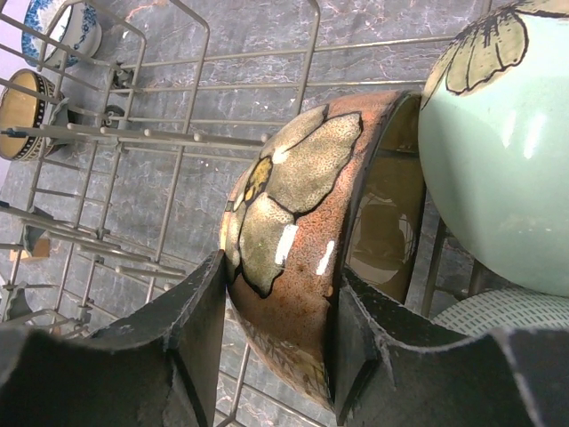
Q: Out of the spot at pixel [164, 109] and the spot at pixel [391, 260], which is closer in? Tell me briefly.
A: Going with the spot at pixel [391, 260].
Q: Need depth of the spot at pixel [373, 130] from the camera. Give it in cm. Tell me briefly.
A: About 11.2 cm.
Q: So how far is the spot at pixel [391, 260] from the spot at pixel [194, 399]? Give it in cm. Tell me briefly.
A: Just about 14.1 cm.
Q: Give the depth of the spot at pixel [162, 331] relative to the camera. Give it in cm. Tell me briefly.
A: 7.3 cm from the camera.
